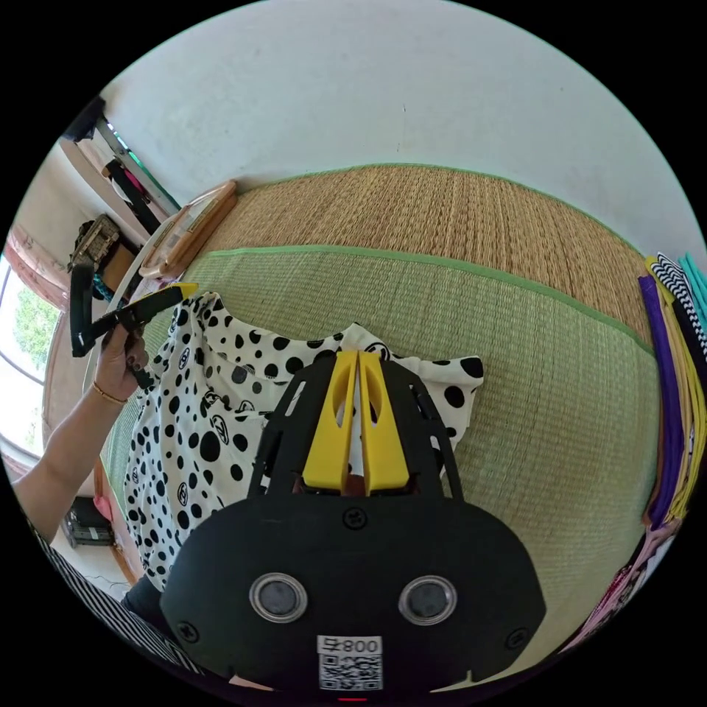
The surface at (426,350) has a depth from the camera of 7 in.
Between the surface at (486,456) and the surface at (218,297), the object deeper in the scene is the surface at (218,297).
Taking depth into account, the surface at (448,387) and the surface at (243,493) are 10 in apart.
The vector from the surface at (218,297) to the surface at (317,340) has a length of 9 in.
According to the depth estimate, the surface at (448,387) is 6 in from the camera.
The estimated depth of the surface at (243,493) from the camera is 7 in.
